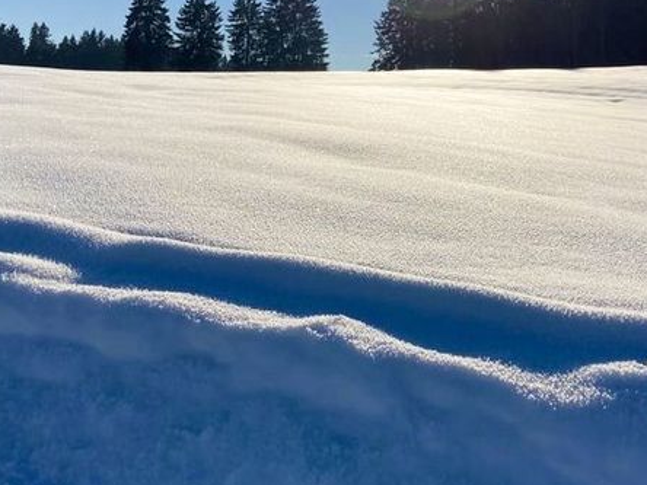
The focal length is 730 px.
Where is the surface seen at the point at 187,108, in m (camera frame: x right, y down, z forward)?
(-1.04, -1.03, 5.60)

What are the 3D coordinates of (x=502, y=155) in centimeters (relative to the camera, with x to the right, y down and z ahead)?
(101, -50, 413)

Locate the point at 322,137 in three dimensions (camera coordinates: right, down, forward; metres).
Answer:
(0.00, -0.62, 4.32)

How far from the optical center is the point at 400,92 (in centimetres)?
924

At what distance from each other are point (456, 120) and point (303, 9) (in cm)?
4148

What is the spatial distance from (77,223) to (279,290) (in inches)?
29.4

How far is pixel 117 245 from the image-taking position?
207 cm

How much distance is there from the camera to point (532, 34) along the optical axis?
3743cm

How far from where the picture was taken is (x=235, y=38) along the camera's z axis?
44.7 m

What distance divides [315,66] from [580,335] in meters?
44.8

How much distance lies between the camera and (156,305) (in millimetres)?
1753

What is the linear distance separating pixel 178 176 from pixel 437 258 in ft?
4.05

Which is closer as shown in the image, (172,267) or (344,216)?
(172,267)

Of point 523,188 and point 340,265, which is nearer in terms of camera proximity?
point 340,265

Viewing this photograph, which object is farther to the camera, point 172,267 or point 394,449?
point 172,267

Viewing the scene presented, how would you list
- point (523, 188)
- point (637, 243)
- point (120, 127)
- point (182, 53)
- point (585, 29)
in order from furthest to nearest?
point (182, 53) → point (585, 29) → point (120, 127) → point (523, 188) → point (637, 243)

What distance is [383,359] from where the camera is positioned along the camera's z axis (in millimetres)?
1572

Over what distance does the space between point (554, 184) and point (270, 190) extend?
4.56 ft

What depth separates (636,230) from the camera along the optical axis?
8.68ft

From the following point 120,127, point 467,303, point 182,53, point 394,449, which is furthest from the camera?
point 182,53

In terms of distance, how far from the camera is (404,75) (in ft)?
48.1

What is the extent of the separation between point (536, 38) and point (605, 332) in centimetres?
3862

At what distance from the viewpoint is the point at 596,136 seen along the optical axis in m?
5.35
